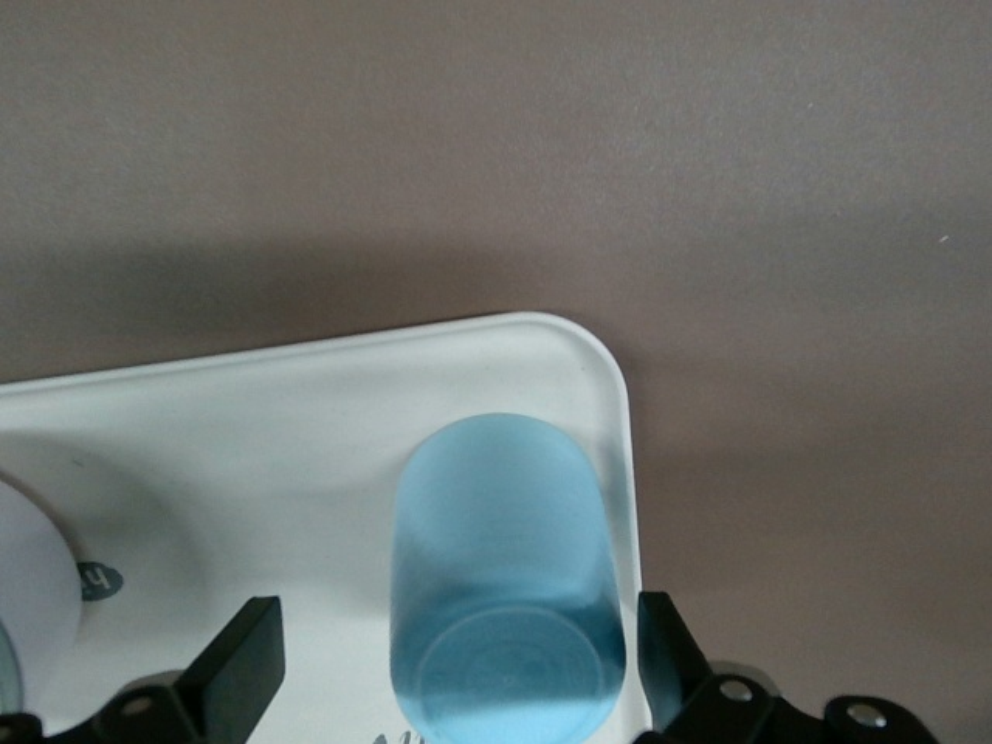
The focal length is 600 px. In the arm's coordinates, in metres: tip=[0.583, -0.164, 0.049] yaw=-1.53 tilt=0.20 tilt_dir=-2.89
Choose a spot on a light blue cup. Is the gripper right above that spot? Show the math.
Light blue cup: pixel (504, 566)
Going straight down, the gripper lands at: (463, 605)
Gap right in the picture ≈ 0.011 m
Gap up in the picture ≈ 0.027 m
Picture right, in the arm's axes = (cos(yaw), sin(yaw)) = (cos(-1.53), sin(-1.53)) = (0.041, -0.999)
Picture up, in the arm's axes = (-sin(yaw), cos(yaw)) = (0.999, 0.041)
Move = gap right × picture right + gap up × picture up = 0.011 × (0.041, -0.999) + 0.027 × (0.999, 0.041) = (0.027, -0.010) m
Goal = tip + move = (0.583, -0.164) + (0.027, -0.010) = (0.610, -0.174) m
Distance to move = √(0.027² + (-0.010)²) = 0.029 m
Lined up (within 0.02 m)? 0.029 ≥ 0.02, so no
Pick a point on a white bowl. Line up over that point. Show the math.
White bowl: pixel (31, 575)
Going straight down, the gripper lands at: (463, 605)
Gap right in the picture ≈ -0.135 m
Gap up in the picture ≈ -0.002 m
Picture right, in the arm's axes = (cos(yaw), sin(yaw)) = (cos(-1.53), sin(-1.53)) = (0.041, -0.999)
Picture up, in the arm's axes = (-sin(yaw), cos(yaw)) = (0.999, 0.041)
Move = gap right × picture right + gap up × picture up = -0.135 × (0.041, -0.999) + (-0.002) × (0.999, 0.041) = (-0.008, 0.135) m
Goal = tip + move = (0.583, -0.164) + (-0.008, 0.135) = (0.575, -0.029) m
Distance to move = √((-0.008)² + 0.135²) = 0.135 m
Already lined up (within 0.02 m)? 0.135 ≥ 0.02, so no
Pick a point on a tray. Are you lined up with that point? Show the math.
Tray: pixel (233, 450)
Going straight down, the gripper lands at: (463, 605)
Gap right in the picture ≈ -0.079 m
Gap up in the picture ≈ 0.025 m
Picture right, in the arm's axes = (cos(yaw), sin(yaw)) = (cos(-1.53), sin(-1.53)) = (0.041, -0.999)
Picture up, in the arm's axes = (-sin(yaw), cos(yaw)) = (0.999, 0.041)
Move = gap right × picture right + gap up × picture up = -0.079 × (0.041, -0.999) + 0.025 × (0.999, 0.041) = (0.022, 0.080) m
Goal = tip + move = (0.583, -0.164) + (0.022, 0.080) = (0.605, -0.084) m
Distance to move = √(0.022² + 0.080²) = 0.083 m
Lined up (within 0.02 m)? 0.083 ≥ 0.02, so no
